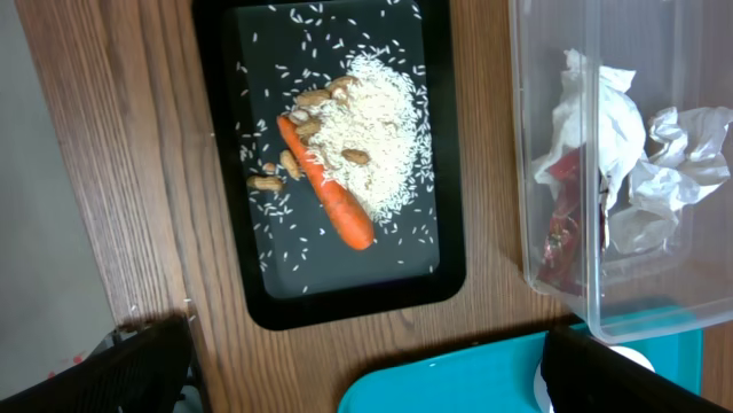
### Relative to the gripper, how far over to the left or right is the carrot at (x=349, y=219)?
Left 1.5 centimeters.

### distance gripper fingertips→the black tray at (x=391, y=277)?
25.9 centimeters.

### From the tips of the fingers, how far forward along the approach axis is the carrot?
20.4 centimeters.

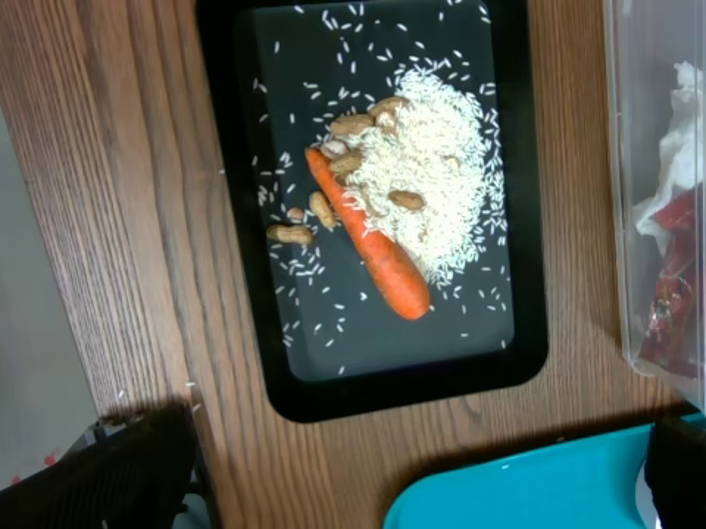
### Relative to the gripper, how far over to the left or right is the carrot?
Left 1.5 centimeters.

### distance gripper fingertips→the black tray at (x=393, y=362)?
25.4 centimeters.

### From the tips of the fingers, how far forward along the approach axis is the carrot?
20.5 centimeters.

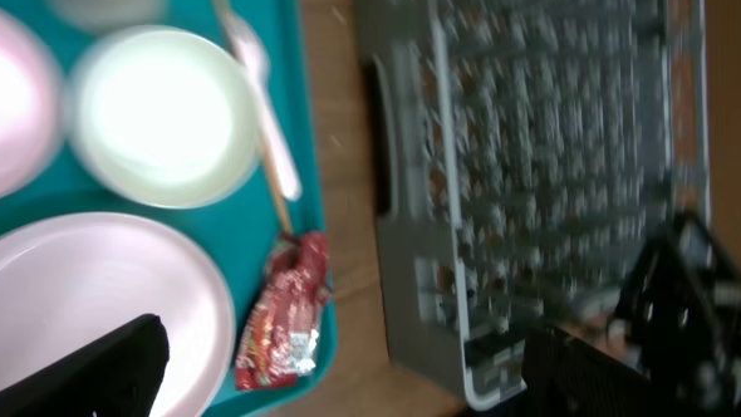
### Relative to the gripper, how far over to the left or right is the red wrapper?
Left 5.3 centimeters.

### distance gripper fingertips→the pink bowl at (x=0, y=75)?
29.0 centimeters.

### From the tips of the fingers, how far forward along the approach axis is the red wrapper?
18.6 centimeters.

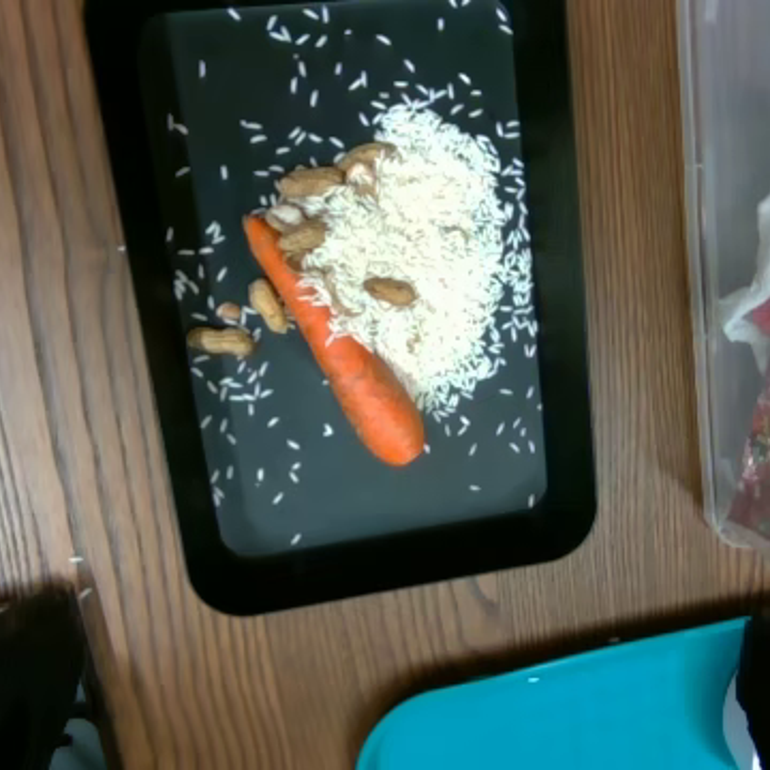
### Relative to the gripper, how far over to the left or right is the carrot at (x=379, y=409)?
Left 1.5 centimeters.

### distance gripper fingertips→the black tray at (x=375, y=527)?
25.3 centimeters.

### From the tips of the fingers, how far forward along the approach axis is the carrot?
20.4 centimeters.

